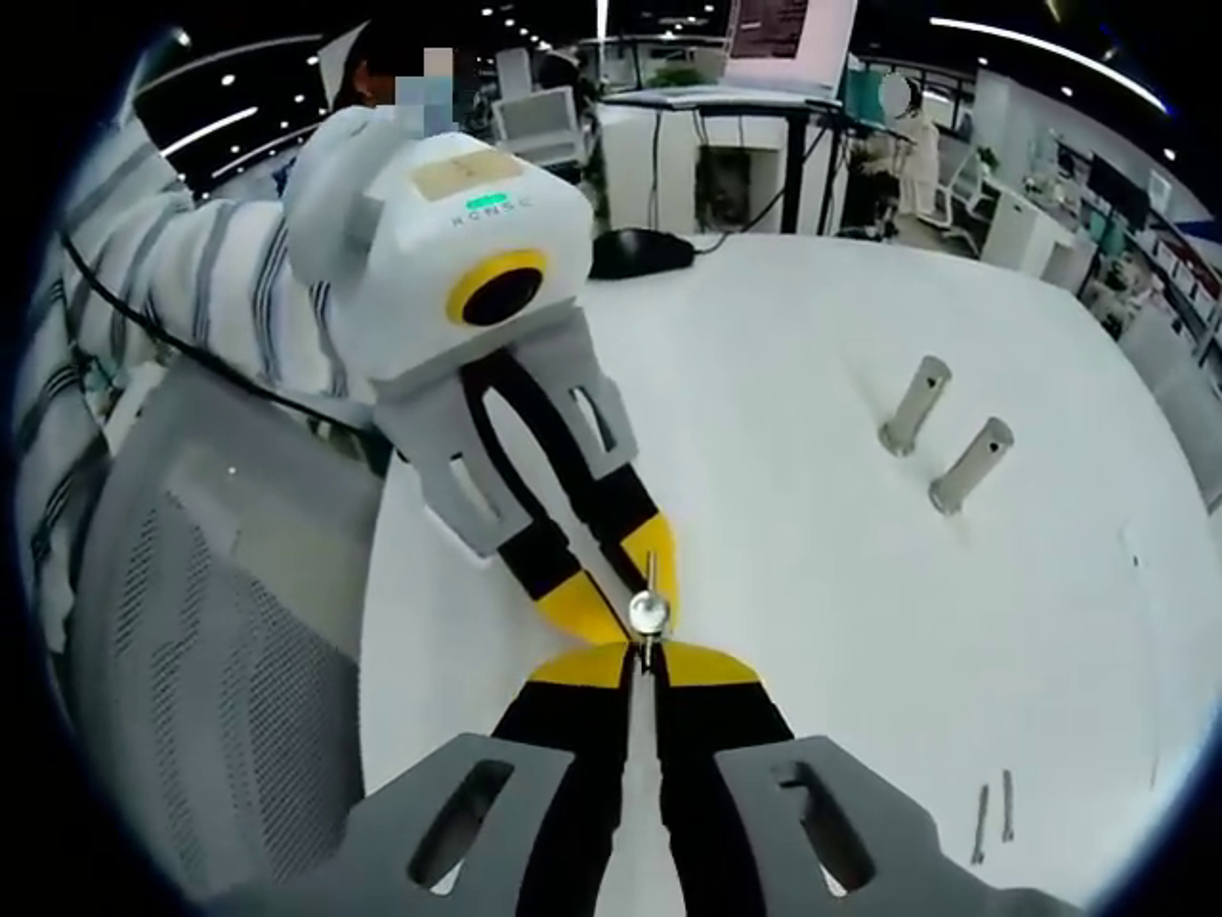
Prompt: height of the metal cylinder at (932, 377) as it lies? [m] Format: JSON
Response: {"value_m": 0.063}

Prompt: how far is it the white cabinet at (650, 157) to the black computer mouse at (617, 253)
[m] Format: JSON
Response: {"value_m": 1.597}

